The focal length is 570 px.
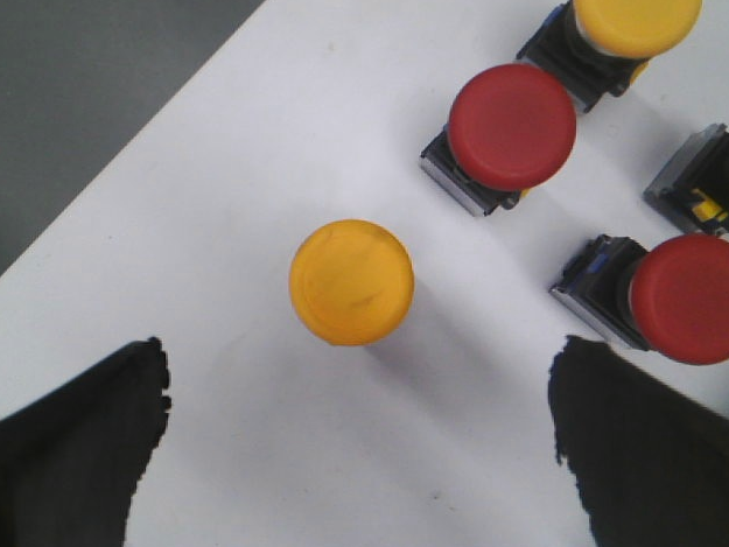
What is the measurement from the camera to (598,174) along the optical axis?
0.804 feet

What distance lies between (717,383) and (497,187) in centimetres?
14.9

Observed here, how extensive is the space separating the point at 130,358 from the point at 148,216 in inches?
6.11

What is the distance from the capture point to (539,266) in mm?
246

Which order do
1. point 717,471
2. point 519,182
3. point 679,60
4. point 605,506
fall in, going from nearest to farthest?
point 717,471 → point 605,506 → point 519,182 → point 679,60

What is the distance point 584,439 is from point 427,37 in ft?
0.63

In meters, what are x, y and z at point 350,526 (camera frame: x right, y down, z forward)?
(-0.006, 0.106, 0.246)

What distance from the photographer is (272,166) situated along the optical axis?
0.25 m

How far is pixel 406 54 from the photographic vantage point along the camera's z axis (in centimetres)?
24.6

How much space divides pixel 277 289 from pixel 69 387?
0.15 meters

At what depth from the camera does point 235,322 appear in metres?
0.25

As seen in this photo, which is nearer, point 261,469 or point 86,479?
point 86,479

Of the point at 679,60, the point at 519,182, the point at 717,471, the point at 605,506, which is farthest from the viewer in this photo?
the point at 679,60

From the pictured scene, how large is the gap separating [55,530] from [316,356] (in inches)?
6.73

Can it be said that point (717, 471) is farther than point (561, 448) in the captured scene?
No

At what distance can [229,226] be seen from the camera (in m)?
0.25

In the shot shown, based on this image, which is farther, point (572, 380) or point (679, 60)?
point (679, 60)

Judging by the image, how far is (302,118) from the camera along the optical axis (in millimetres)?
246

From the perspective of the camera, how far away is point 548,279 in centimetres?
24.6

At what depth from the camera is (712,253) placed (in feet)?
0.56

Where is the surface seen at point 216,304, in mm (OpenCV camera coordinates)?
(-64, 13, 247)

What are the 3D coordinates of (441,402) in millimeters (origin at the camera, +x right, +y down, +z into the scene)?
(33, 55, 246)

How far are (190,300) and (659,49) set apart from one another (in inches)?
7.77
